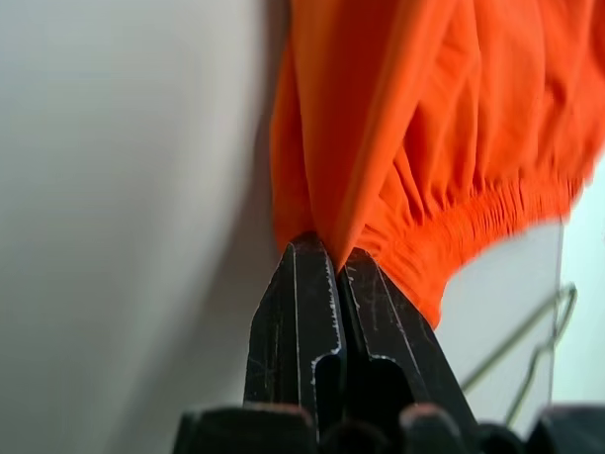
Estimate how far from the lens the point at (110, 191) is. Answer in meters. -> 0.081m.
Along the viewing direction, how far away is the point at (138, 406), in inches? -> About 3.6in from the camera.
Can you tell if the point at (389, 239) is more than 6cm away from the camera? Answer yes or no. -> yes
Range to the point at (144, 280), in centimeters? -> I'd say 8.9cm.
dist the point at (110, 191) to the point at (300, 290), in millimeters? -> Roughly 46mm.
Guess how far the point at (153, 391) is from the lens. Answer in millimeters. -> 94mm from the camera.
